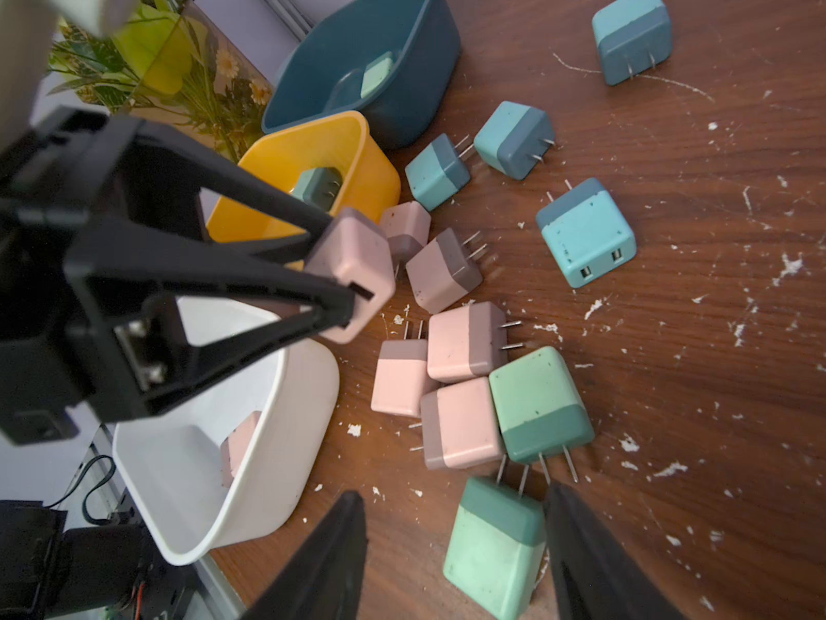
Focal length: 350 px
Lining up with the mint green cube plug at x=498, y=530 — what's the left/right and up/down move for the gripper? Use inches. Answer: Right: 1.0 in; down: 2.9 in.
Give me the range from the camera to the mint green cube plug at x=498, y=530. Use inches. Answer: 6.5 in.
